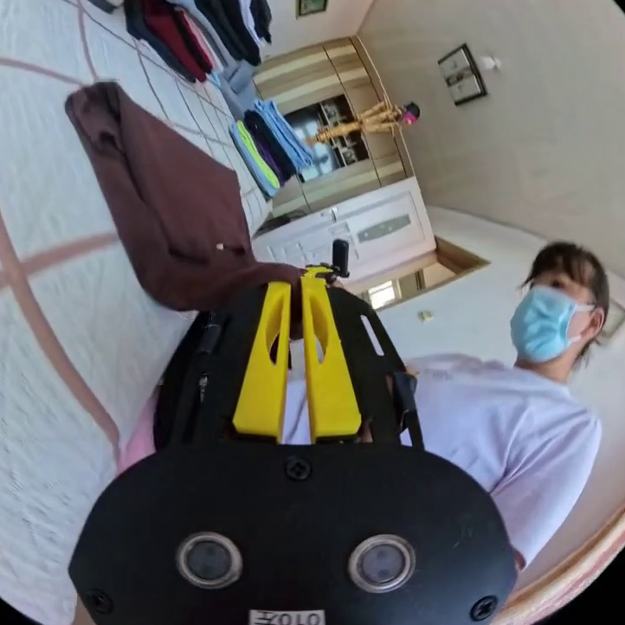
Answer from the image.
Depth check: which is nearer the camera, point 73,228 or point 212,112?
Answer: Comparing point 73,228 with point 212,112, the nearer to the camera is point 73,228.
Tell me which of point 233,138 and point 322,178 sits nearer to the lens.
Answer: In the depth comparison of point 233,138 and point 322,178, the closer one is point 233,138.
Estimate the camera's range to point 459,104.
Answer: As far as I can tell, point 459,104 is 207.0 centimeters from the camera.
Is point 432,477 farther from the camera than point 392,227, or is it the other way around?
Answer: Comparing point 392,227 and point 432,477, the more distant object is point 392,227.
